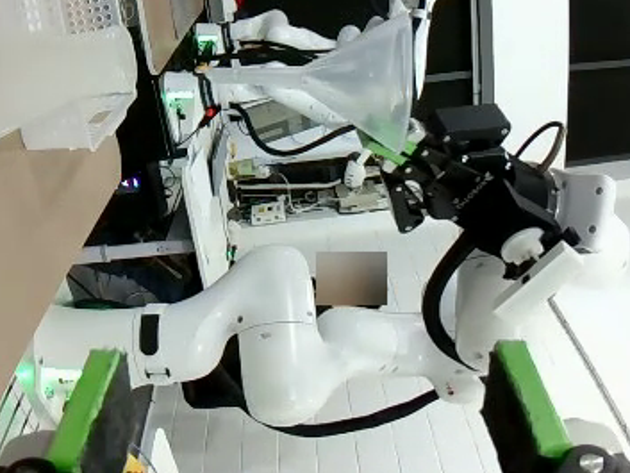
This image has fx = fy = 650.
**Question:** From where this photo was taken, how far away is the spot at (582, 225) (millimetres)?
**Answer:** ~486 millimetres

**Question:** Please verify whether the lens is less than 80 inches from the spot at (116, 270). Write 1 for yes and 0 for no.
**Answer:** 0

